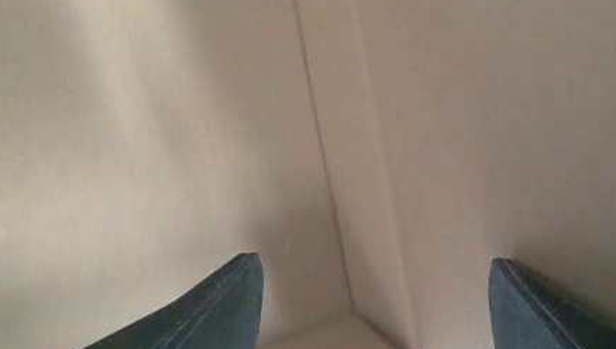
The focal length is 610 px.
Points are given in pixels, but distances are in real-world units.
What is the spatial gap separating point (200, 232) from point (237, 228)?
0.052ft

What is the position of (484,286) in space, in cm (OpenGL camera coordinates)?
(4.8, -3.0, -15.9)

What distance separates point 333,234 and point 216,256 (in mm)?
54

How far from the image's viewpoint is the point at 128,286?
265 millimetres

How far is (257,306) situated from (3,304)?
0.152 m

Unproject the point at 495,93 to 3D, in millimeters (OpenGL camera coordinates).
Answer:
(42, 18, -131)

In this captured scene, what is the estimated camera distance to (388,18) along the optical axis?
0.177 meters

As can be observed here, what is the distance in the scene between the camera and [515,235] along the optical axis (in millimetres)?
137

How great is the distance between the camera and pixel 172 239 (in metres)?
0.268

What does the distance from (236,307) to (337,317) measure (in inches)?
6.83

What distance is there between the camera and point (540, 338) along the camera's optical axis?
9.9 cm

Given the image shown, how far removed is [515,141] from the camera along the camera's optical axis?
128 millimetres

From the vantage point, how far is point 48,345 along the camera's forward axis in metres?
0.260

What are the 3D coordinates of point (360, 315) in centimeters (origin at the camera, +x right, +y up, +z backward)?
(2.5, -6.7, -28.6)

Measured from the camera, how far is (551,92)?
11.1cm

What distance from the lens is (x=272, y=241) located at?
280mm
